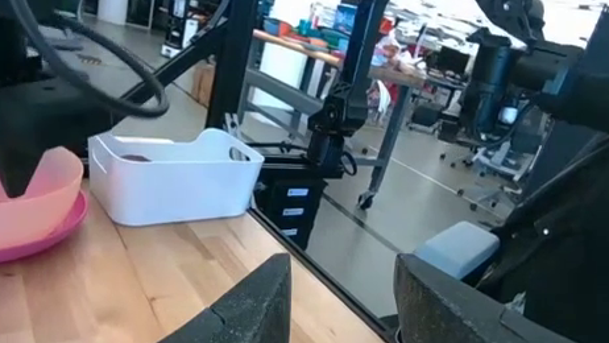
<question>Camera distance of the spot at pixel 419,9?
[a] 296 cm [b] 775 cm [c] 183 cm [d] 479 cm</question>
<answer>d</answer>
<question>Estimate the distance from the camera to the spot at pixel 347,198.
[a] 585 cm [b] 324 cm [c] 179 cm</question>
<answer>b</answer>
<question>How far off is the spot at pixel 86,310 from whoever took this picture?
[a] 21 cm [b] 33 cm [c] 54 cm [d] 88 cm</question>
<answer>b</answer>
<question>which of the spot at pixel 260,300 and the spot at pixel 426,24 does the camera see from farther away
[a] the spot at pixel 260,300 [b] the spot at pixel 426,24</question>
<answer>b</answer>
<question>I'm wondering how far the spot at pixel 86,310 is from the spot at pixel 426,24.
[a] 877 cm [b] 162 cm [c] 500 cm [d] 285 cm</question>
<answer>c</answer>
